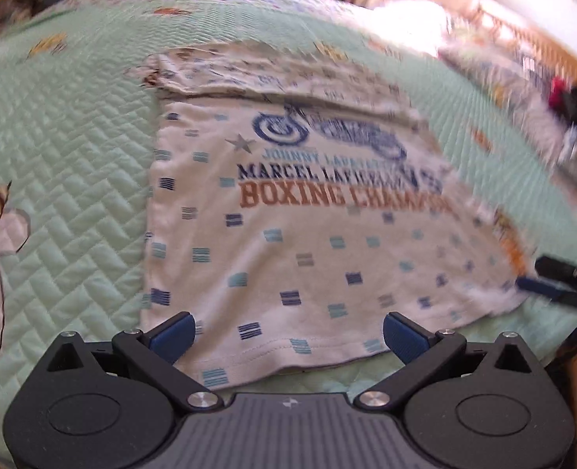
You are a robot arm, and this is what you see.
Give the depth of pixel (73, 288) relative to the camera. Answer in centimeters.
About 14.5 centimeters.
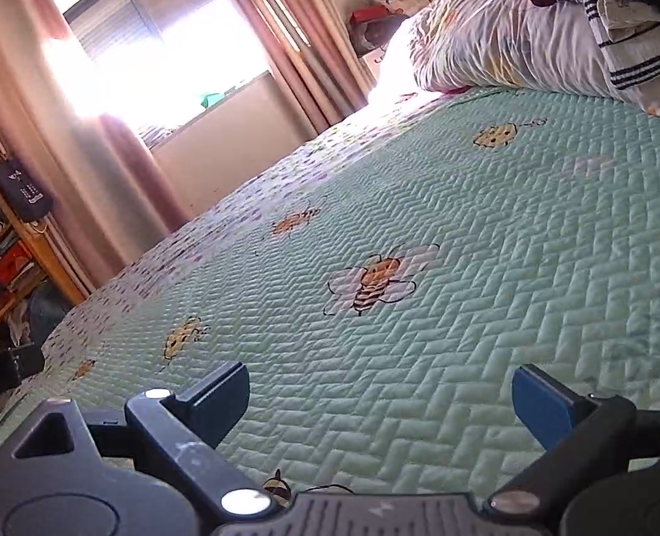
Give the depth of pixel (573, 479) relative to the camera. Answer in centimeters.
About 5.8 centimeters.
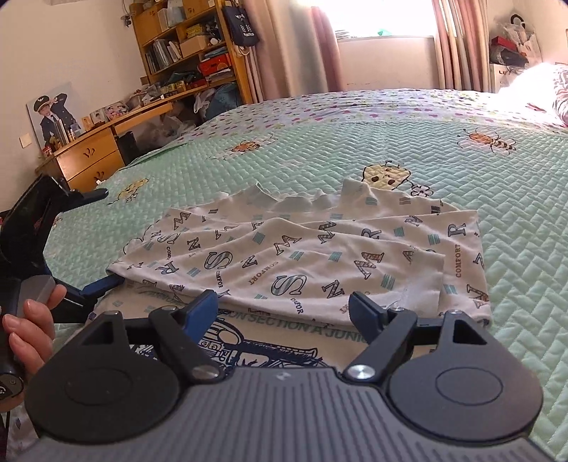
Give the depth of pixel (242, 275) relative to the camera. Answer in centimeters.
About 23.9 centimeters.
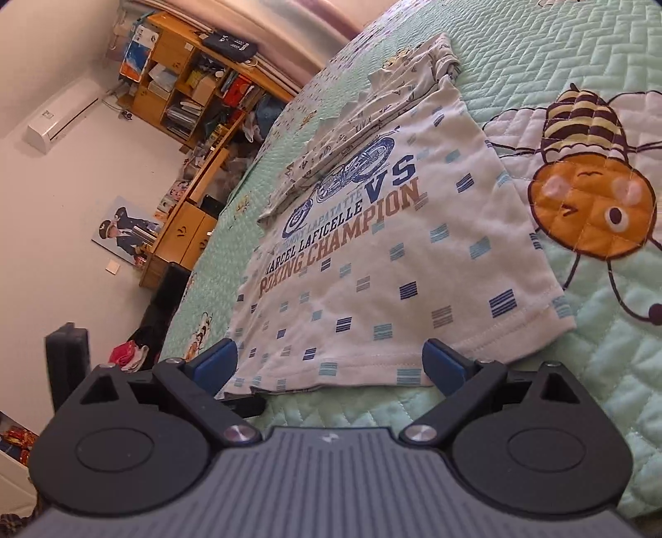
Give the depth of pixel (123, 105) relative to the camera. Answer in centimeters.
About 208.7 centimeters.
